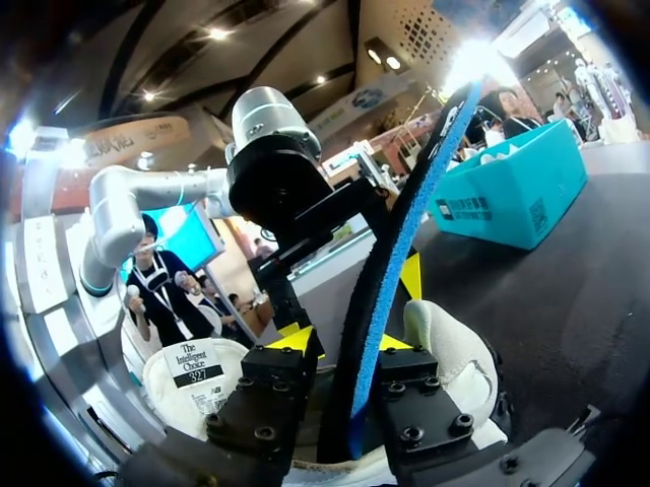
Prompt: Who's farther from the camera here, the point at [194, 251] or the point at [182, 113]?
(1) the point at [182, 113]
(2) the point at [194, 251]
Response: 1

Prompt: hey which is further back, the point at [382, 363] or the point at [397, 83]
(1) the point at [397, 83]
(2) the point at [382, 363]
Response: 1

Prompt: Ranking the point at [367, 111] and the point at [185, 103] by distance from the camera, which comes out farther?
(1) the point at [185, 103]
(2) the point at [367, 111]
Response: 2

